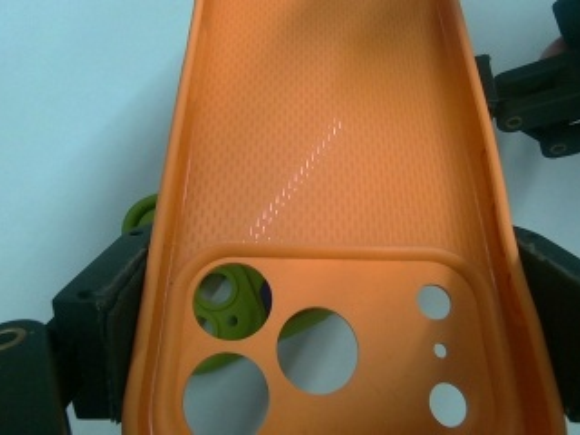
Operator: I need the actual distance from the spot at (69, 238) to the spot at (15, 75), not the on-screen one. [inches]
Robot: 3.7 in
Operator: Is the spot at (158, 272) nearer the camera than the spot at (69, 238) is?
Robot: Yes
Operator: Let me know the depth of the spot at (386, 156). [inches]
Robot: 3.6 in
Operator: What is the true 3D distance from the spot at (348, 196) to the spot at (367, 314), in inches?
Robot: 1.0 in
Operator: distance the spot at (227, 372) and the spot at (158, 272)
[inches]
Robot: 3.9 in
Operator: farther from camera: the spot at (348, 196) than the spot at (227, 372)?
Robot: No
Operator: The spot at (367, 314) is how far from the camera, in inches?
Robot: 2.9 in
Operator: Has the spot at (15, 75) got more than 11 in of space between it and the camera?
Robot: No
